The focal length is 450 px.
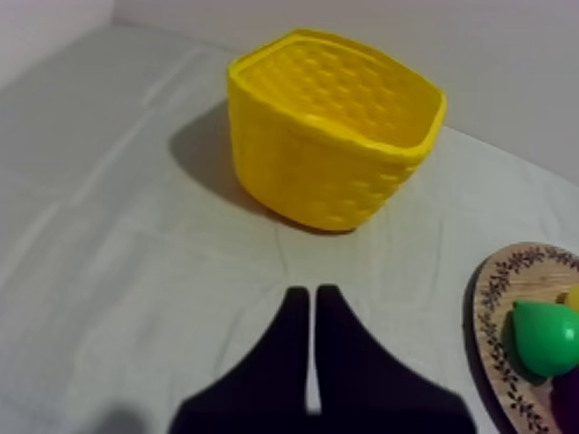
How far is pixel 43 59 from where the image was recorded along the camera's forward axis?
0.53 metres

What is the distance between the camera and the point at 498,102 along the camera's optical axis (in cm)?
62.5

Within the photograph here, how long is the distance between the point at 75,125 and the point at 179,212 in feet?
0.59

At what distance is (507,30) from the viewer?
0.56 meters

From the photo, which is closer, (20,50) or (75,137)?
(75,137)

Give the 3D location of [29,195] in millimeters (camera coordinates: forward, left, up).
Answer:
(366, 243, 20)

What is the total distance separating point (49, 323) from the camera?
28.2 centimetres

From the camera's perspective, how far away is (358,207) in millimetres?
403

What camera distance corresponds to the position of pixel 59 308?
0.964 ft

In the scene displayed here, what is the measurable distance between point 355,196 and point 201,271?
0.15m

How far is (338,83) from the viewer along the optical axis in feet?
1.75

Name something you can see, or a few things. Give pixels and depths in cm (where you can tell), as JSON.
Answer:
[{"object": "pear", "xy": [549, 337], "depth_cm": 33.2}, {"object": "basket", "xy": [332, 125]}, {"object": "board", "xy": [494, 302], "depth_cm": 40.1}]

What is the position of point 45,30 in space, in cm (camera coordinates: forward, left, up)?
(51.8, 34.3, 26.0)

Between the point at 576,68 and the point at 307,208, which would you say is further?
the point at 576,68

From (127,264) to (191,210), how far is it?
0.288 ft

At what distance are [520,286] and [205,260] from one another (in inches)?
12.79

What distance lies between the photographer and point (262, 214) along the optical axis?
16.89 inches
